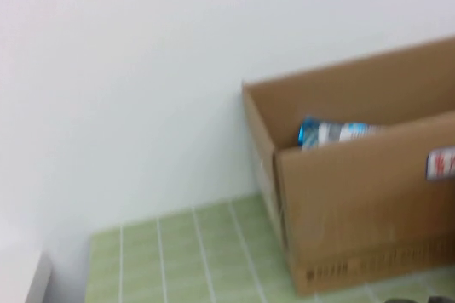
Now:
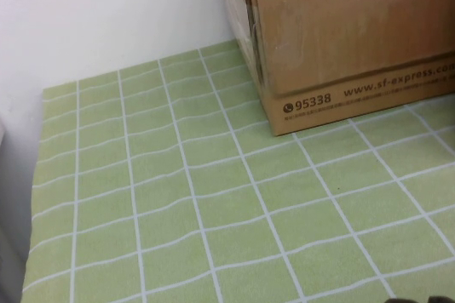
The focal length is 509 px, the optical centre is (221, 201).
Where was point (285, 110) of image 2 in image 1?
[308, 276]
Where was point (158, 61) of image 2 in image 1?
[193, 210]
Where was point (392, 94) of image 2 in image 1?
[402, 264]
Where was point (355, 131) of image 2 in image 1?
[371, 296]
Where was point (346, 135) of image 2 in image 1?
[363, 300]
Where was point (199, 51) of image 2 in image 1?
[230, 204]
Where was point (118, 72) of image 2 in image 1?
[157, 221]
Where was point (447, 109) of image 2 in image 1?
[451, 279]
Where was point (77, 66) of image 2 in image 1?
[122, 216]
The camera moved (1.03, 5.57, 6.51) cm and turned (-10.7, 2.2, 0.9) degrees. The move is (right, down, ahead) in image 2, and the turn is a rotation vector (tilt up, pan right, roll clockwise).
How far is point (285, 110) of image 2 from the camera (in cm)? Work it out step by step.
Same point in image 1: (308, 276)
Lens distortion: small
Corrected for the turn = (308, 276) rotated by (10.7, -2.2, -0.9) degrees = (288, 179)
Disparity in y = 179 - 110 = 69 px
Pixels from centre = 179 - 201 = -22 px
Depth = (focal length * move down - pixels from centre * move ahead) / disparity = (509 * 5.57 - (-22) * 6.51) / 69 = (2835.13 - (-143.22)) / 69 = 2978.35 / 69 = 43.2 cm
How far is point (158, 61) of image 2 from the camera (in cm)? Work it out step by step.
Same point in image 1: (193, 210)
Lens distortion: small
Corrected for the turn = (193, 210) rotated by (10.7, -2.2, -0.9) degrees = (172, 115)
Disparity in y = 115 - 61 = 54 px
Pixels from centre = 115 - 201 = -86 px
Depth = (focal length * move down - pixels from centre * move ahead) / disparity = (509 * 5.57 - (-86) * 6.51) / 54 = (2835.13 - (-559.86)) / 54 = 3394.99 / 54 = 62.9 cm
